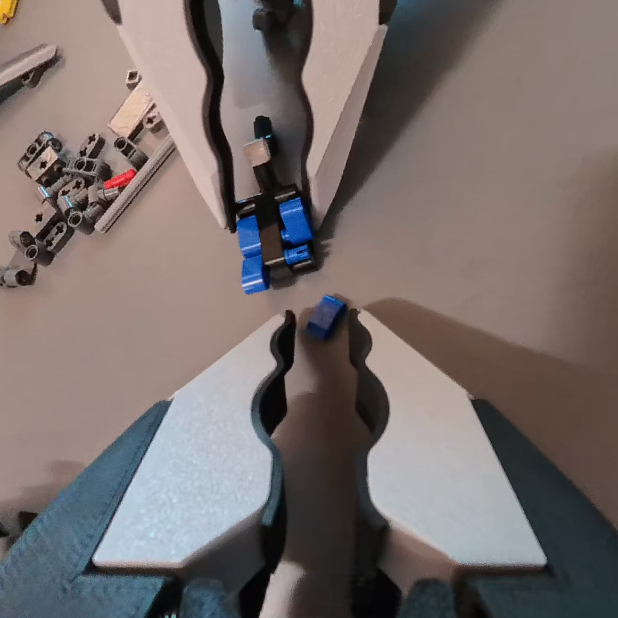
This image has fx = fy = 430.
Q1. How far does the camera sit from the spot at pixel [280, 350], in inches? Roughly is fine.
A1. 5 inches

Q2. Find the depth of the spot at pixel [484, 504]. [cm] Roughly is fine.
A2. 7 centimetres

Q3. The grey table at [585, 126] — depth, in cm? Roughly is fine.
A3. 15 centimetres

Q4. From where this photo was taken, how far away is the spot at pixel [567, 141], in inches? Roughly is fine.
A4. 6 inches

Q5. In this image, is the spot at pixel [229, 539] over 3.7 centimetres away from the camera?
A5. yes

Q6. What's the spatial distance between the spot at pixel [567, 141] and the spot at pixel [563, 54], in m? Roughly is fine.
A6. 0.03 metres

